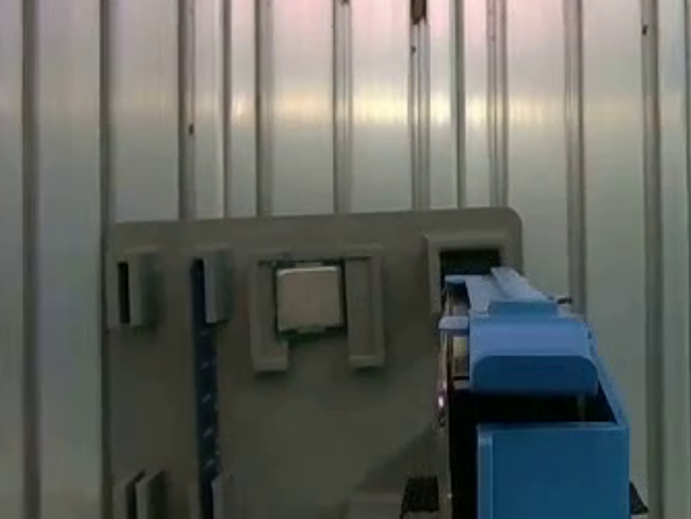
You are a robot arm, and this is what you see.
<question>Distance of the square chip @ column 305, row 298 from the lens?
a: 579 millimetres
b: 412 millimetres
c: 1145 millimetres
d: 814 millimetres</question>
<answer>b</answer>
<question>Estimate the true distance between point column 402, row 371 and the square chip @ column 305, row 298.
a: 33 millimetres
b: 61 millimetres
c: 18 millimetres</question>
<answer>b</answer>
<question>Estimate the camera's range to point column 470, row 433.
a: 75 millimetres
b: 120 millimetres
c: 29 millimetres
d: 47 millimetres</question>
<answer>b</answer>
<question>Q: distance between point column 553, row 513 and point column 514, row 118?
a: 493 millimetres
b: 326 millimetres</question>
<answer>b</answer>
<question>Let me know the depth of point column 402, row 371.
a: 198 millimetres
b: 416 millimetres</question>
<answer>b</answer>
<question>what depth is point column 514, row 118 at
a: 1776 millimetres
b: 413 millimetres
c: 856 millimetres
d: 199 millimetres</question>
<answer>b</answer>
